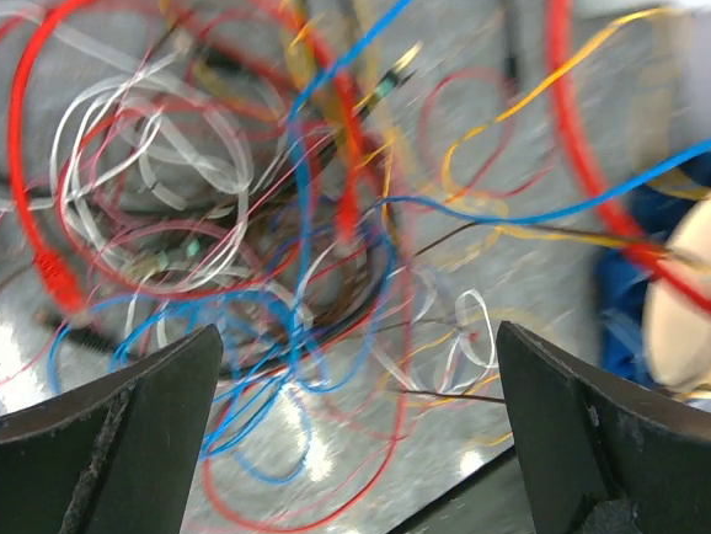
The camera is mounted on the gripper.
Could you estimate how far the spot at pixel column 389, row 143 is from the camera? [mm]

376 mm

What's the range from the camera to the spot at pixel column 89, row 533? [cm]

7.7 cm

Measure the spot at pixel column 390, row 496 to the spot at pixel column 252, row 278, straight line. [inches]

8.2 in

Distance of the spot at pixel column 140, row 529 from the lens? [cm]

9.5 cm

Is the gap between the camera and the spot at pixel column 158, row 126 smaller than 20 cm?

no

